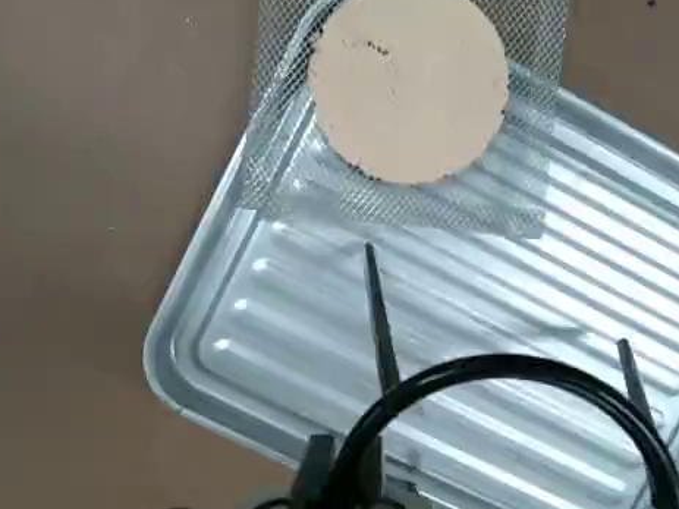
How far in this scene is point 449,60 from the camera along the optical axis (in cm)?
23.9

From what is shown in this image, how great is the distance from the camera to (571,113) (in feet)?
0.806

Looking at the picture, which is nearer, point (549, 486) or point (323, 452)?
point (323, 452)

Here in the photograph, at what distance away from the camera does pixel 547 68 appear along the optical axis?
0.820 ft

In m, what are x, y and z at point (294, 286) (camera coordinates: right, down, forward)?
(-0.020, 0.014, 0.253)

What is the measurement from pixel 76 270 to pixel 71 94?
75 millimetres

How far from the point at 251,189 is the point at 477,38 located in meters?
0.114

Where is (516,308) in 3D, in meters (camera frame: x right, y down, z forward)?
(0.081, 0.025, 0.253)

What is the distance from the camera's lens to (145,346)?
245 millimetres

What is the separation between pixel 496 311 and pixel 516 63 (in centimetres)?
11.0

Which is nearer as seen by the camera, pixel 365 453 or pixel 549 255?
pixel 365 453

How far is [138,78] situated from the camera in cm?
25.2

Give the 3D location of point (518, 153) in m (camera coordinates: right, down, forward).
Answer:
(0.079, -0.045, 0.249)

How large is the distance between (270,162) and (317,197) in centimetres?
2.5

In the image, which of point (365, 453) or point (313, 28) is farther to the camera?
point (313, 28)

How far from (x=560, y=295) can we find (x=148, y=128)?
0.197m

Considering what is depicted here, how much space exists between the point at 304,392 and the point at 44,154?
0.499ft

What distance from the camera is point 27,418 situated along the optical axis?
26.0 centimetres

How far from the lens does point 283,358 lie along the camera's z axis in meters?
0.255

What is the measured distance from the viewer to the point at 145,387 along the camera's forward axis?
0.259m

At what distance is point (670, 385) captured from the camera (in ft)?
0.833
